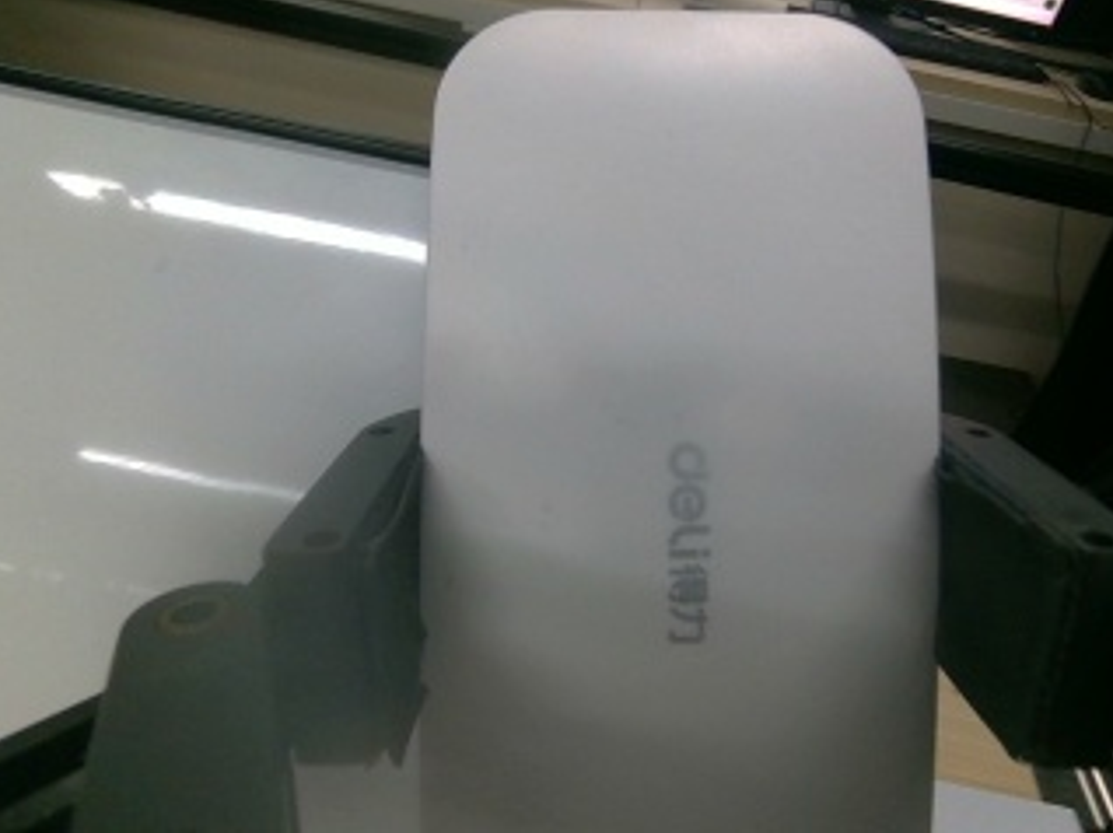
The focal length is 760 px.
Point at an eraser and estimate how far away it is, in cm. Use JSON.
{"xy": [673, 414], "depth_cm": 8.5}
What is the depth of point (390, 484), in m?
0.080
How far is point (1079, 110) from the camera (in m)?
1.269
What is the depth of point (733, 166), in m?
0.087
